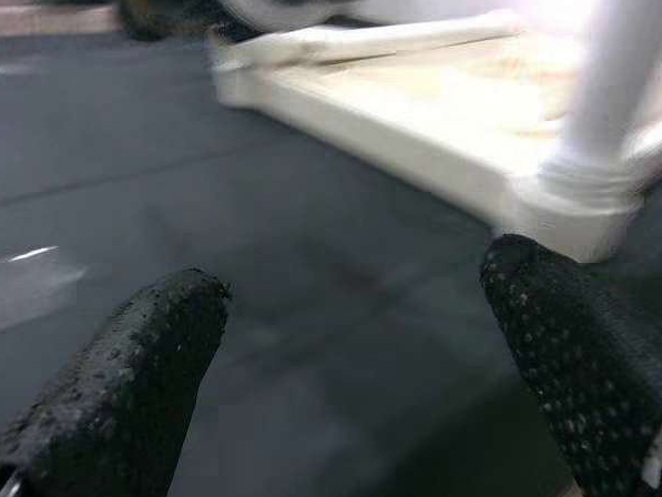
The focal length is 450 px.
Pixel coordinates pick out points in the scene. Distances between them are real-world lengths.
How far do you reckon pixel (600,345) is from pixel (553,345)? Reply in plain English. -> Just about 0.9 centimetres.
How far do you reckon pixel (611,306) is from pixel (369,367)? Reply in plain English. -> Just about 12.5 centimetres.
How far do you reckon pixel (222,141) is from pixel (583,320)? Reply in plain English. -> Just about 34.3 centimetres.
How much extra distance from the camera does pixel (222,141) have compared with pixel (583,320)? Reply in plain English. -> Approximately 30.1 centimetres.
If you measured from the camera, how much farther would pixel (369,367) be than pixel (553,345)? Reply in plain English. -> I'd say 11.0 centimetres.
Check whether pixel (642,100) lies at a greater depth than pixel (600,345). Write 1 for yes and 0 for no. -> 1
